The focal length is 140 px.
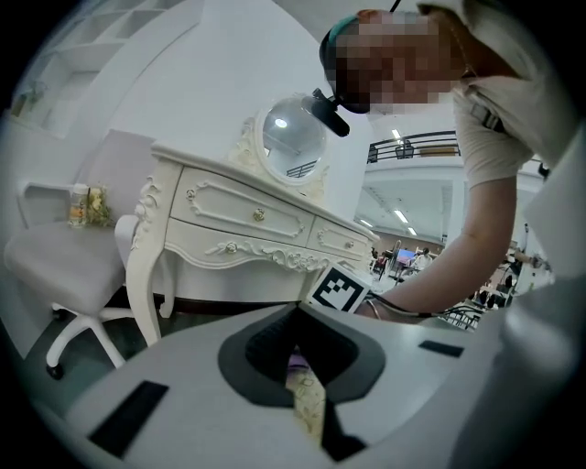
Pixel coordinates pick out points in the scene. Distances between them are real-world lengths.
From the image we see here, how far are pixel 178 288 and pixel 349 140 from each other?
5.291 ft

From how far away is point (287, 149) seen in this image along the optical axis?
78.0cm

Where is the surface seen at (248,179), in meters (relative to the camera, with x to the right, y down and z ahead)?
(-0.100, -0.126, 0.295)

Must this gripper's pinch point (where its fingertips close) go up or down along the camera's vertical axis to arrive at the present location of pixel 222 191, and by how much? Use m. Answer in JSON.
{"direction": "up", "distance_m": 0.146}

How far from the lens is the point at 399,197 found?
336.1 cm

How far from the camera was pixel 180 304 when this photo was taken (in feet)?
2.004

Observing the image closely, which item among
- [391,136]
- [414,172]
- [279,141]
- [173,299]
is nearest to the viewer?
[173,299]

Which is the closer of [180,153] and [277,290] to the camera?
[180,153]

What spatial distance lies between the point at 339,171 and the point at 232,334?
3.763 ft

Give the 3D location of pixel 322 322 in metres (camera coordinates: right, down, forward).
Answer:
(0.019, 0.055, 0.077)

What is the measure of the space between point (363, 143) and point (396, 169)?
2.061 metres

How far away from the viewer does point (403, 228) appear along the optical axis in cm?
473.1

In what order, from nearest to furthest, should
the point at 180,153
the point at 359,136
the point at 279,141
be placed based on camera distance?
the point at 180,153, the point at 279,141, the point at 359,136

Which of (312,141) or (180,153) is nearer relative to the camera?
(180,153)

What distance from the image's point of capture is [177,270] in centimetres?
59.5

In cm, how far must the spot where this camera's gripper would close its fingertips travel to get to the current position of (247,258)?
27.3

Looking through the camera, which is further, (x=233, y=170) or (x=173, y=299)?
(x=173, y=299)

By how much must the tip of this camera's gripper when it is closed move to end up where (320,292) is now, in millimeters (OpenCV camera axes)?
(31, 27, 70)

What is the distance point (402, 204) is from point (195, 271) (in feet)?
16.839

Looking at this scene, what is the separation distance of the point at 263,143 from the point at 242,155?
0.136 meters

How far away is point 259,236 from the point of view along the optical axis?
0.362 m

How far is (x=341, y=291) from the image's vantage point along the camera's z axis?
16.9 centimetres

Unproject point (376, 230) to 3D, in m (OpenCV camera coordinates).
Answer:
(3.588, -0.169, 5.352)

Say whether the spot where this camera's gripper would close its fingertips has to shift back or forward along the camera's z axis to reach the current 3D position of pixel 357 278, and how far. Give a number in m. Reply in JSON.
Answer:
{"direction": "forward", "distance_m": 0.055}

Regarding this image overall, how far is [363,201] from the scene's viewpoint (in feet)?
14.178

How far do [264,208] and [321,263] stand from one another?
306mm

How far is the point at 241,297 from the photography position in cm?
81.9
